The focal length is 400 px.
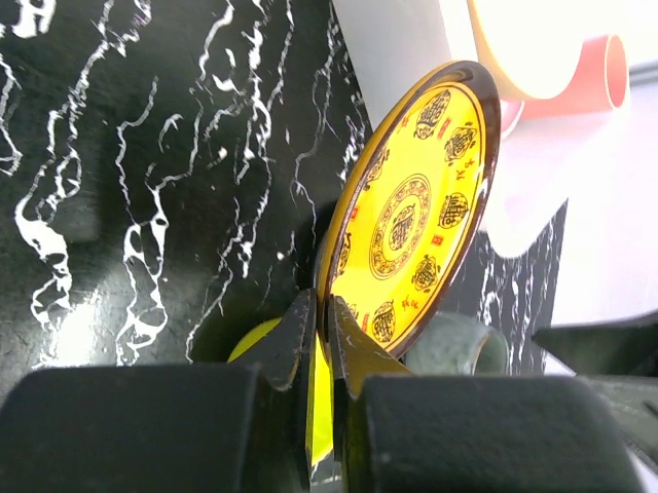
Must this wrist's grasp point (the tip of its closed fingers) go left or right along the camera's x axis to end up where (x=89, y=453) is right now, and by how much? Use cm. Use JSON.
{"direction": "left", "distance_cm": 1.6}

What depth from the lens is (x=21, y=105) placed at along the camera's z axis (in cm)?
20.6

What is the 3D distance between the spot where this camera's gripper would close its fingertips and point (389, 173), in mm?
61

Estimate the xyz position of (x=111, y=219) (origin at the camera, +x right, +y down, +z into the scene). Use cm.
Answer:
(-13.1, -1.9, 23.8)

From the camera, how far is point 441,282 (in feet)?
0.801

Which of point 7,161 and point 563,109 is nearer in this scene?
point 7,161

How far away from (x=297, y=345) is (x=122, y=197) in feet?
0.649

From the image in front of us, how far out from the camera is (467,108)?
187 mm

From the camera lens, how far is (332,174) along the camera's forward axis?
0.353m

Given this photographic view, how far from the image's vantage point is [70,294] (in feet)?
0.741

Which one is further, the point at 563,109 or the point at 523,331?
the point at 523,331

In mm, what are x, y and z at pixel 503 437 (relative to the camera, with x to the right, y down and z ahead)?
(13, 15, 31)

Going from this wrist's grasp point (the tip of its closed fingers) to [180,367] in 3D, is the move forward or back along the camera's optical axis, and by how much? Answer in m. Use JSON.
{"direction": "back", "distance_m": 0.114}

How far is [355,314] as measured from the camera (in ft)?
0.384

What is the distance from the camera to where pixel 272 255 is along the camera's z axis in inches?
12.45

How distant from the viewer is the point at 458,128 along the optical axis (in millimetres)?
194

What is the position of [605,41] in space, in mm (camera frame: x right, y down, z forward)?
(311, -237, 449)

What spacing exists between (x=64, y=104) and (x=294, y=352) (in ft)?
0.713

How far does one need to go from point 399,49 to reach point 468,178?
0.431ft

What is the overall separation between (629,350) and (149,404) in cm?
34.5

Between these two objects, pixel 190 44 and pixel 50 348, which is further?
pixel 190 44

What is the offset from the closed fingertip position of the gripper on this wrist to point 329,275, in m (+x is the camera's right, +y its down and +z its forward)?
(0.002, -0.011, -0.013)

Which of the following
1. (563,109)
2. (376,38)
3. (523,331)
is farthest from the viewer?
(523,331)

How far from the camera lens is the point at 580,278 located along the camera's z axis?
74.8 cm

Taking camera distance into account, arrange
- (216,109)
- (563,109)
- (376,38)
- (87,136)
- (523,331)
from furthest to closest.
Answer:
(523,331) → (563,109) → (376,38) → (216,109) → (87,136)

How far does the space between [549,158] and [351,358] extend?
0.445m

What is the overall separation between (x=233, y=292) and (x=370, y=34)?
22.7cm
